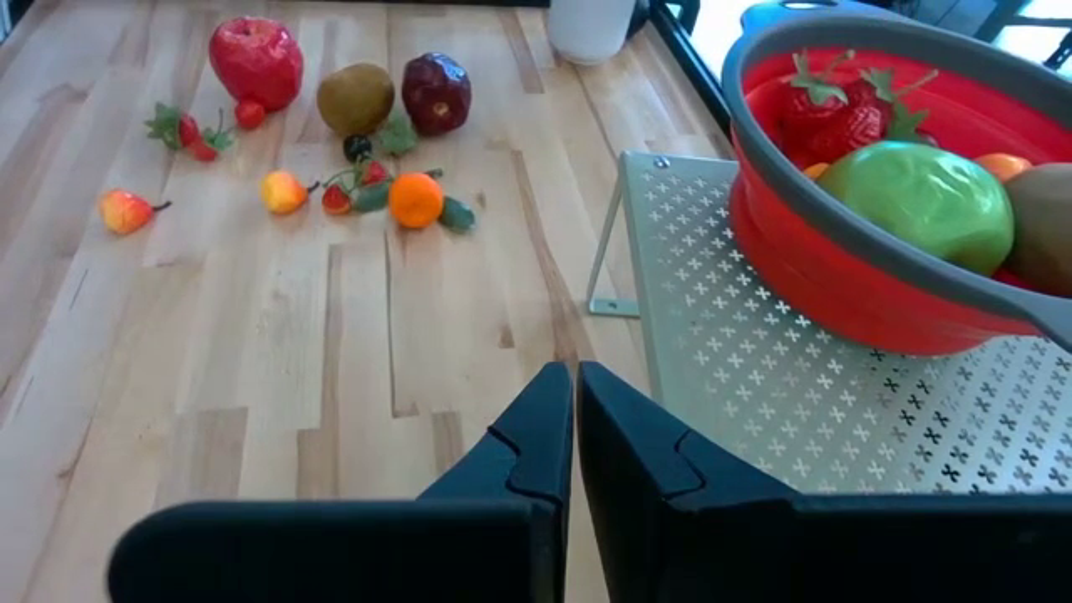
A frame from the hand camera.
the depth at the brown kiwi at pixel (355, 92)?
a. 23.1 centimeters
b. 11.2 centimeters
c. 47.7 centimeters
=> c
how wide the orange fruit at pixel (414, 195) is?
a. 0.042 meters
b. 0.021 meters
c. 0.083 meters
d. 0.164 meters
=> a
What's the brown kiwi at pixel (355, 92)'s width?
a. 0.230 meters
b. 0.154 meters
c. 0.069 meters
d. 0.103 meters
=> c
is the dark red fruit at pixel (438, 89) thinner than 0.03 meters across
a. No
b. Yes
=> a
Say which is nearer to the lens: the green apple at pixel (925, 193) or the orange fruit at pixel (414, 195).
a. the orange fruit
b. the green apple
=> b
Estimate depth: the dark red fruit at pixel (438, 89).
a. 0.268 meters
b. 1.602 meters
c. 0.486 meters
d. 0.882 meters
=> c
